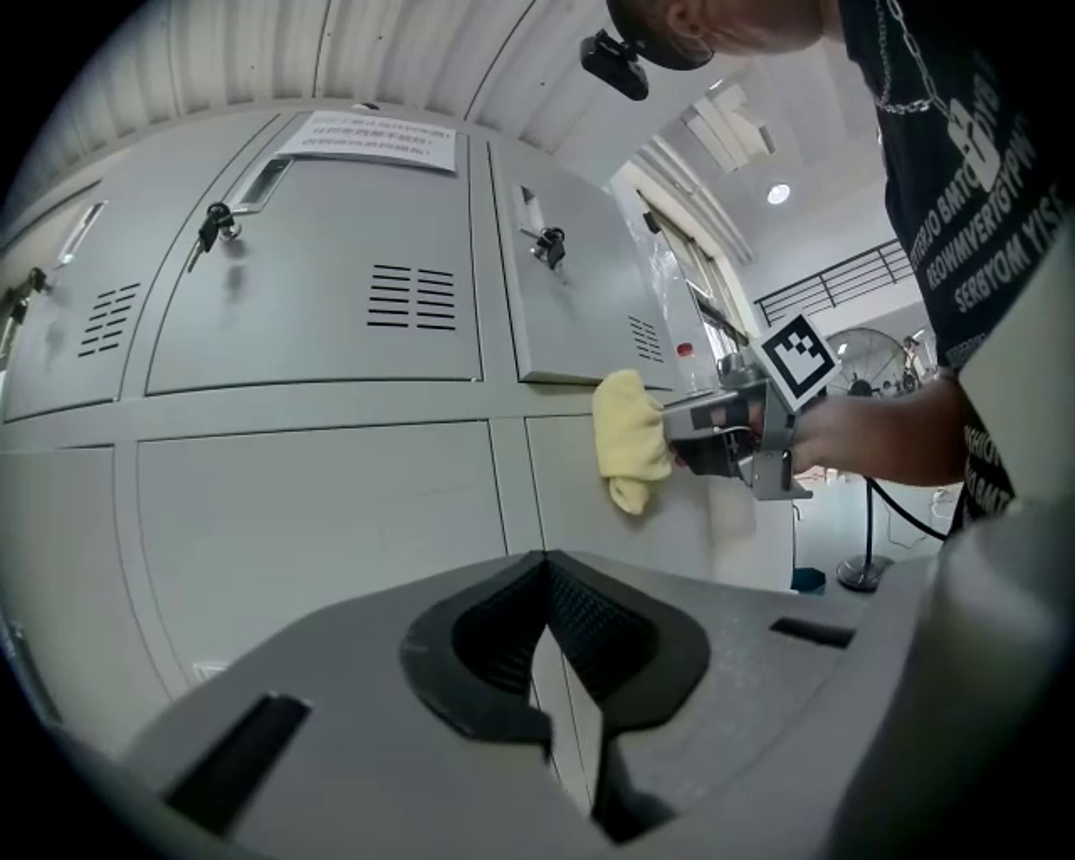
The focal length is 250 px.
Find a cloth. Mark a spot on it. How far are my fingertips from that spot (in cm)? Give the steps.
Where the fingertips would meet: pixel (557, 544), depth ≈ 11.0 cm
Cloth: pixel (629, 430), depth ≈ 21.4 cm
Forward = object depth - fingertip depth = 21.4 - 11.0 = 10.4 cm
Right of the fingertips ≈ 7.0 cm
Down from the fingertips ≈ -5.1 cm
Total distance = sqrt(forward^2 + right^2 + down^2) = sqrt(10.4^2 + 7.0^2 + (-5.1)^2) = 13.5 cm
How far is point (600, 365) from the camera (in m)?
0.256
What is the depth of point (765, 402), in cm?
16.4
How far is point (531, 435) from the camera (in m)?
0.207
